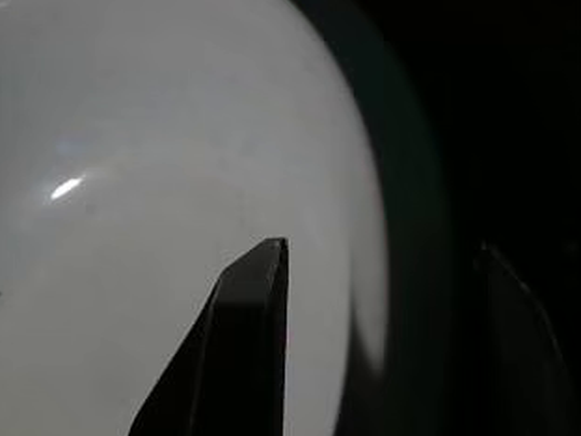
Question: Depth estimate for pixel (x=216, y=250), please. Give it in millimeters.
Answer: 156mm

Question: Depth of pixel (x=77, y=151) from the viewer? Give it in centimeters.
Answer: 17.1cm

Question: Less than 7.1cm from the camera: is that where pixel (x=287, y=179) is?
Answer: no

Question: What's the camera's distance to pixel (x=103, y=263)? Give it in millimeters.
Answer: 172mm

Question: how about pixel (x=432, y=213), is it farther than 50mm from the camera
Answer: yes

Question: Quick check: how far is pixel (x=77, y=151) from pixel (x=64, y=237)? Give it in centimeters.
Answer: 2.0cm

